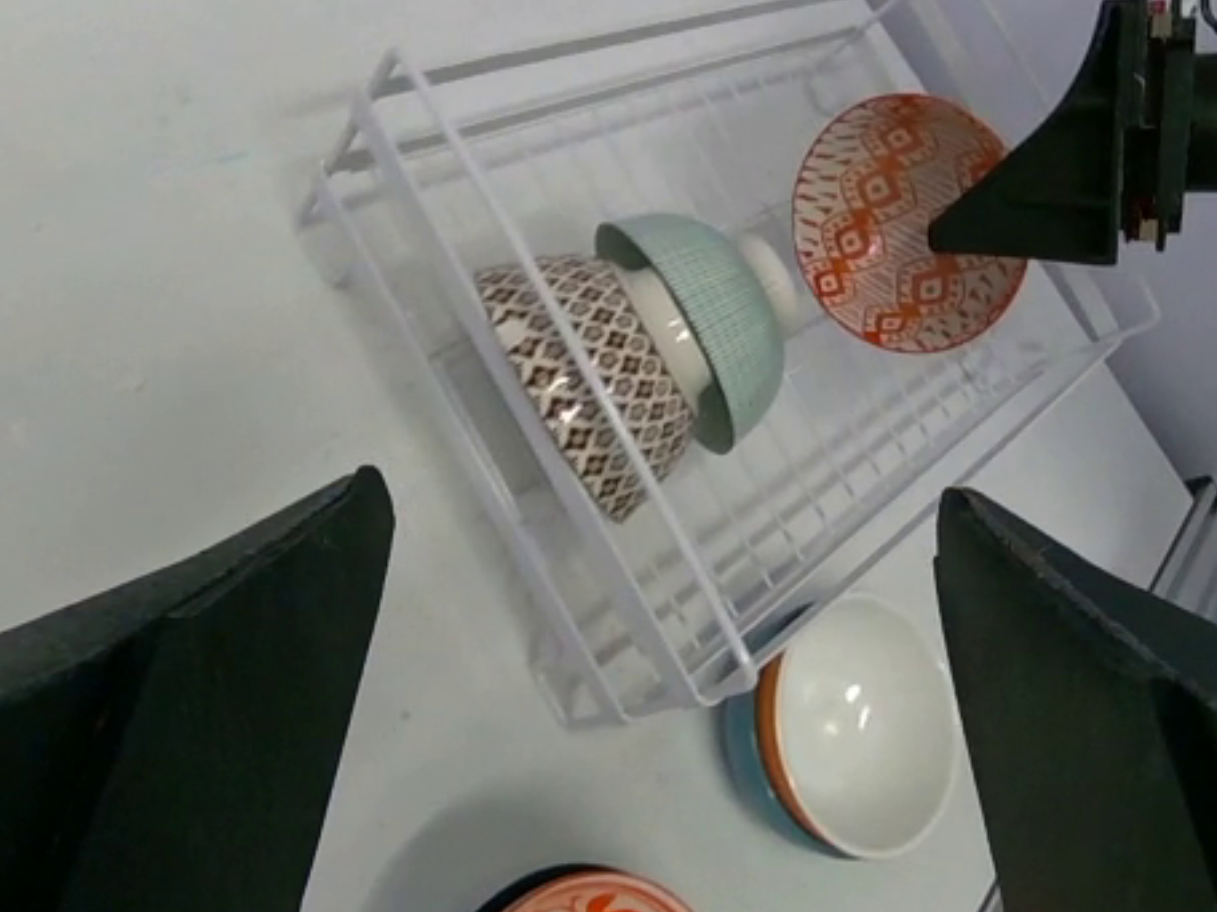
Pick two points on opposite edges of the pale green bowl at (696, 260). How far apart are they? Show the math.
Physical size ≈ 9.4 cm
Edges: (651, 214), (758, 417)
Size in pixels = √((758 - 651)² + (417 - 214)²) = 229 px
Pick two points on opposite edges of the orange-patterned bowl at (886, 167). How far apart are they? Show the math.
Physical size ≈ 11.5 cm
Edges: (882, 98), (928, 351)
Size in pixels = √((928 - 882)² + (351 - 98)²) = 257 px
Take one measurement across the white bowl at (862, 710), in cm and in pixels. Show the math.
Physical size ≈ 11.5 cm
Edges: (866, 600), (866, 857)
Size in pixels = 857 - 600 = 257 px
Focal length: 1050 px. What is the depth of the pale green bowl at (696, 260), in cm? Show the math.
Depth = focal length × physical size / size in pixels = 1050 × 9.4 / 229 = 43.1 cm
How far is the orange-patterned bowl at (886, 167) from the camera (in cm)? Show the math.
Depth = focal length × physical size / size in pixels = 1050 × 11.5 / 257 = 47.0 cm
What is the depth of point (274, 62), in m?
0.49
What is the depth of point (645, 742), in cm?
47.5
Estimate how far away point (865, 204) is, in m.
0.47
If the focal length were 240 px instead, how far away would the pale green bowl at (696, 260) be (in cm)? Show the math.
Depth = focal length × physical size / size in pixels = 240 × 9.4 / 229 = 9.9 cm
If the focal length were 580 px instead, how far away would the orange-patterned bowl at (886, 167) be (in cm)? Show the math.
Depth = focal length × physical size / size in pixels = 580 × 11.5 / 257 = 26.0 cm
